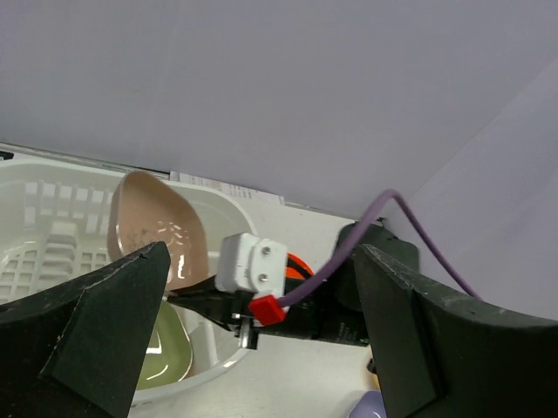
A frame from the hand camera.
### What distance separates the spot at pixel (315, 322) from the camera?
A: 17.8 centimetres B: 30.7 centimetres C: 10.3 centimetres D: 6.0 centimetres
B

### Tell me which of the spot at pixel (479, 279) and the spot at pixel (330, 367) is more distant from the lens.
A: the spot at pixel (479, 279) B: the spot at pixel (330, 367)
A

### Find the distance between the spot at pixel (179, 241) and the camera.
A: 42.9 centimetres B: 24.8 centimetres C: 14.3 centimetres
A

### Camera-wise, the spot at pixel (298, 81) or the spot at pixel (248, 28), which is closer?
A: the spot at pixel (248, 28) B: the spot at pixel (298, 81)
A

### Depth of the spot at pixel (76, 383) from the viewer?
A: 13.5 centimetres B: 8.3 centimetres C: 22.0 centimetres
B

### how far between the spot at pixel (179, 241) and the spot at pixel (248, 28)
A: 63.6 centimetres B: 42.4 centimetres
B

